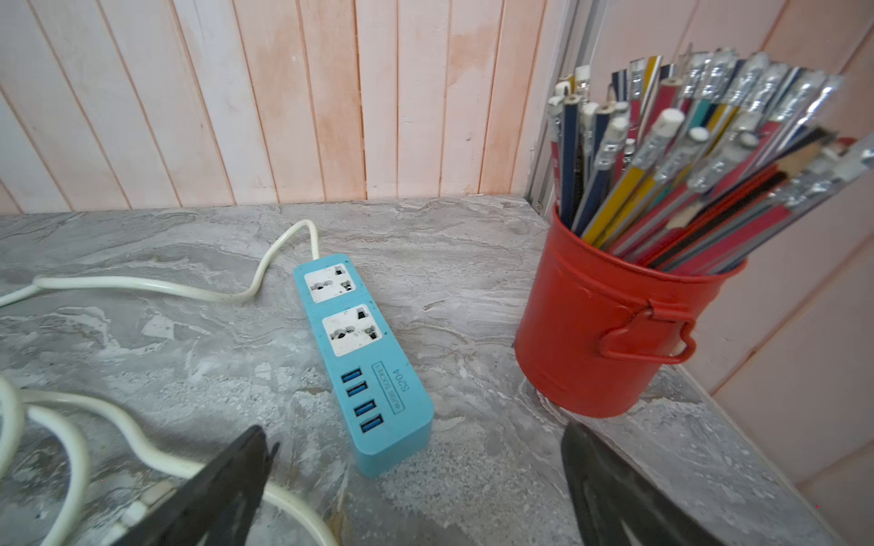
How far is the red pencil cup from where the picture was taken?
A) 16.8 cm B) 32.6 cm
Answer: A
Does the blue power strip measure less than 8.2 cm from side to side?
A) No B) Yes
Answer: B
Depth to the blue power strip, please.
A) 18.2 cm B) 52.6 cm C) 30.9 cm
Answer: A
